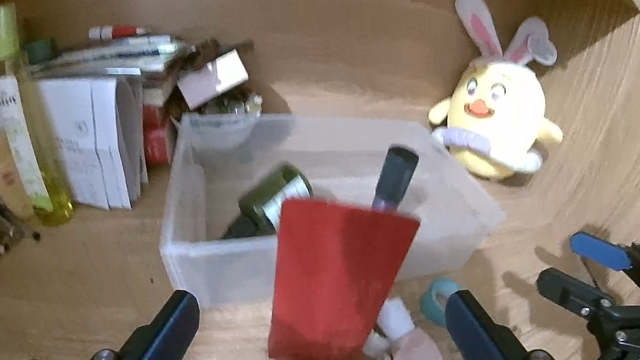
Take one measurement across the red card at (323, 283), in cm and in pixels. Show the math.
Real size ≈ 5.3 cm
Edge pixels: (275, 277), (388, 293)
Size in pixels = √((388 - 275)² + (293 - 277)²) = 114 px
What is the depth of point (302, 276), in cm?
13.3
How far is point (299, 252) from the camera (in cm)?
12.5
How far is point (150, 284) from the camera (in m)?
0.208
